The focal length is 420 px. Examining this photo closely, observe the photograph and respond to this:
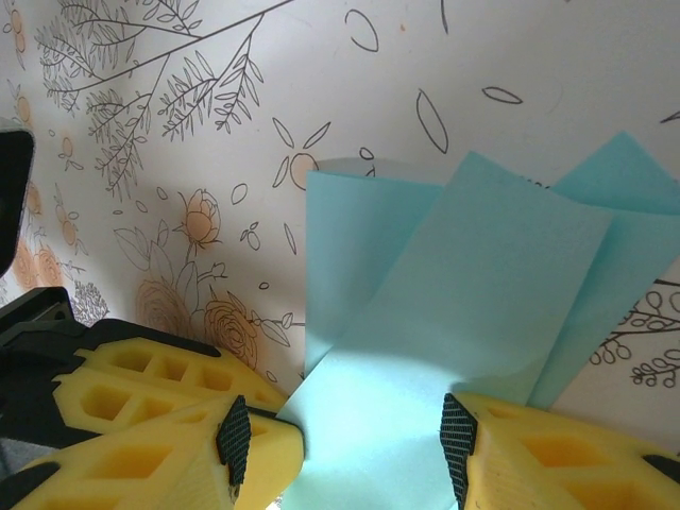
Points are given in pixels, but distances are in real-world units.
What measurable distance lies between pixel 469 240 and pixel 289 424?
0.074 meters

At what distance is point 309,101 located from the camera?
0.319ft

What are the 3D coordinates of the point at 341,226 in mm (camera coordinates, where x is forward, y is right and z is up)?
(100, 0, 7)

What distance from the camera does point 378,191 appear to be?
0.299 feet

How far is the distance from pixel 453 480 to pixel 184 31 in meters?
0.135

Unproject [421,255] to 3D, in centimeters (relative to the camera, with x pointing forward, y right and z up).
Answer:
(8.7, 1.6, 0.0)

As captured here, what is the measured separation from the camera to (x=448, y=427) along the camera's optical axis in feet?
0.298

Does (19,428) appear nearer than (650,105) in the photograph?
No

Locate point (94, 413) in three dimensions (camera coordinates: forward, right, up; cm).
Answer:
(10.2, -6.2, -4.0)

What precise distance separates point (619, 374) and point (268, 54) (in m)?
0.101

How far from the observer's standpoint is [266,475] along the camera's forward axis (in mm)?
109

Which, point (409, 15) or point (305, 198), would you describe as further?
point (305, 198)

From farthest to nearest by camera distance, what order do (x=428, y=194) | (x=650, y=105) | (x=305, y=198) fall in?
(x=305, y=198) → (x=428, y=194) → (x=650, y=105)

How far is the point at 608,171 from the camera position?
0.066 m

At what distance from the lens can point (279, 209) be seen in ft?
0.363

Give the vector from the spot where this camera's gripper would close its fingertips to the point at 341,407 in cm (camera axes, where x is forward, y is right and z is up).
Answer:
(1.5, -0.2, -0.4)

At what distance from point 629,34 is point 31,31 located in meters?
0.213

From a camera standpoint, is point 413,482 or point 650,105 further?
point 413,482

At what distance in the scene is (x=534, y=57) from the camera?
2.70 inches

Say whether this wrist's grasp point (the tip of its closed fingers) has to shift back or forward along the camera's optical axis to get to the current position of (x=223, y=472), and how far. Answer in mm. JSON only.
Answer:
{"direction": "back", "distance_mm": 18}

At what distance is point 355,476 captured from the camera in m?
0.111

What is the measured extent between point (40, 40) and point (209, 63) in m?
0.108

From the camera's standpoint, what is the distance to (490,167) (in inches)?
3.00

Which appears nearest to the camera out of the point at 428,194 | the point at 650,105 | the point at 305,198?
the point at 650,105

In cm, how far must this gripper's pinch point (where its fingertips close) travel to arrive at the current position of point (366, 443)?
1.9

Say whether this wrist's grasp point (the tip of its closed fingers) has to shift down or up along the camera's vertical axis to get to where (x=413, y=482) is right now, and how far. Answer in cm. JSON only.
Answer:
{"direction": "down", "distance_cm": 2.0}

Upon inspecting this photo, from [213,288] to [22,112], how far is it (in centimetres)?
14.6
